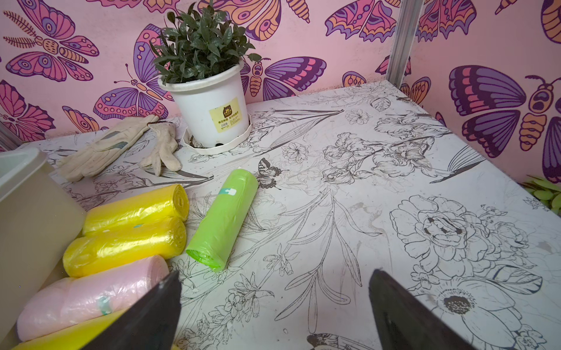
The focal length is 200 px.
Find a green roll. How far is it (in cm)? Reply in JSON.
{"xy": [209, 248], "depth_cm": 22.5}
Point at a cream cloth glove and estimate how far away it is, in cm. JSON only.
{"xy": [84, 163], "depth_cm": 45.6}
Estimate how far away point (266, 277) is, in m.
0.238
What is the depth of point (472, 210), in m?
0.259
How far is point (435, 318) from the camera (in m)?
0.066
